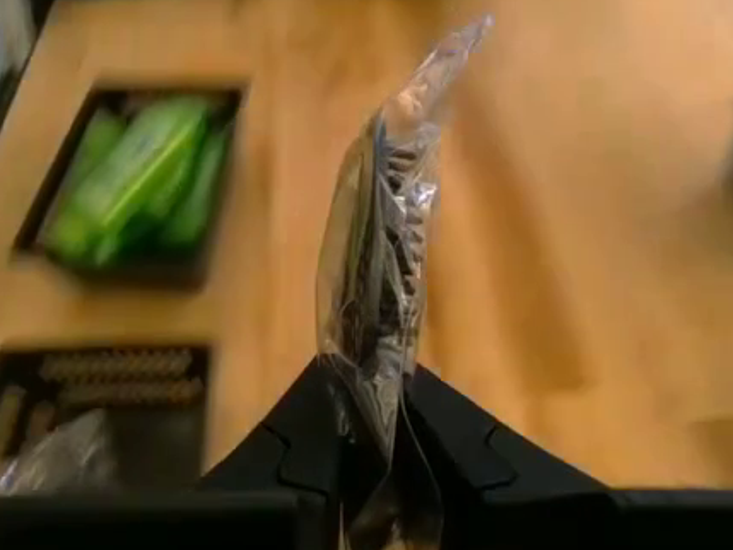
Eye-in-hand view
Comparing pixel column 260, row 91 with pixel column 520, row 280, the nearer to the camera is pixel column 520, row 280.
Along the camera's viewing axis, pixel column 593, row 110 is 0.435 m out.
Comparing pixel column 539, row 453 with pixel column 631, row 142, the nearer to the camera is pixel column 539, row 453.
Pixel column 149, row 424 is at a depth of 0.287 m.
Taking depth into account, pixel column 260, row 91 and pixel column 149, row 424 are 0.285 m apart.
Looking through the camera, pixel column 185, row 296 is about 0.341 m away.
Measured point to point, pixel column 539, row 453 and pixel column 631, row 142 are 0.403 m apart.
